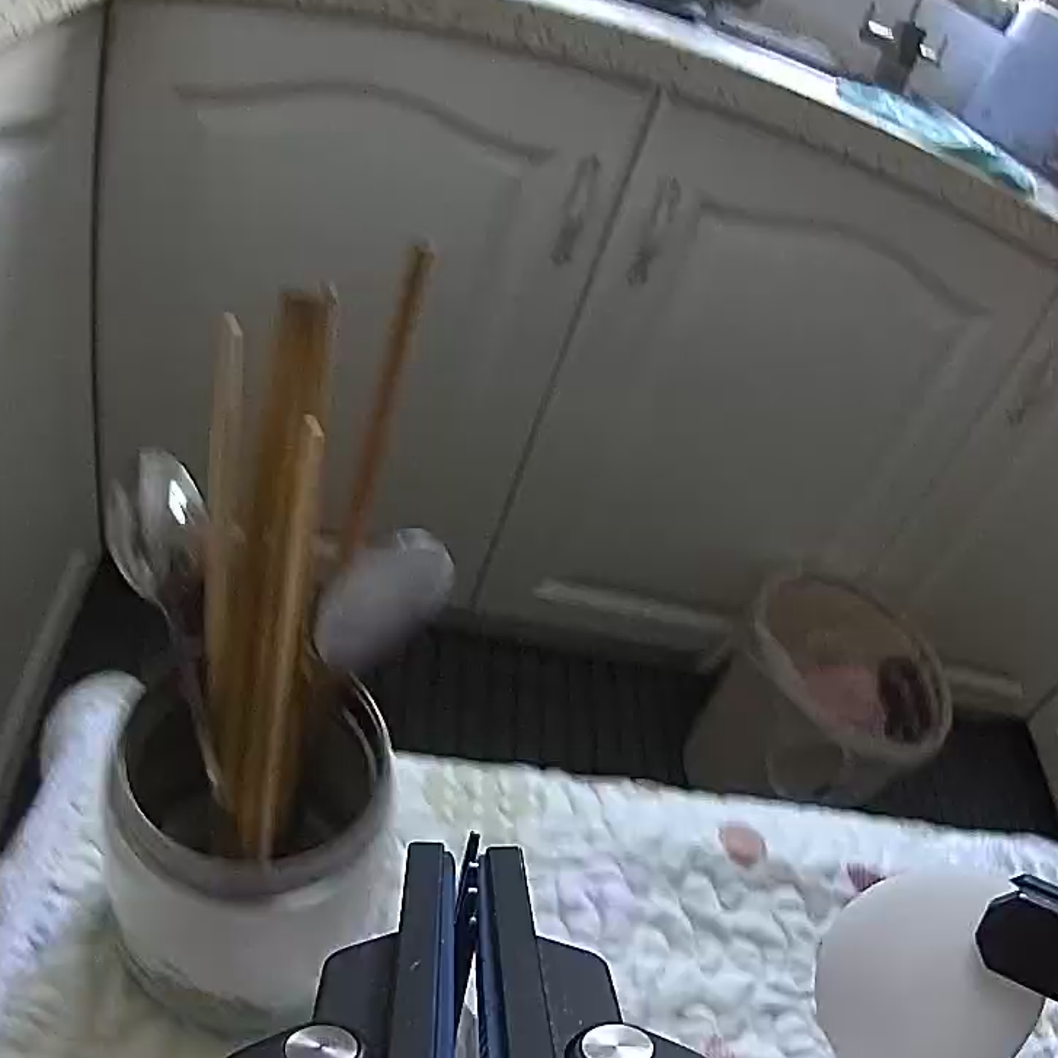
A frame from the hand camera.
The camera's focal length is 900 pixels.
| width of the spoon @ (x=390, y=594) | 28 millimetres. |
| true length of the spoon @ (x=390, y=594) | 48 millimetres. |
| closest to lens, the small bin @ (x=843, y=652) or the spoon @ (x=390, y=594) | The spoon. |
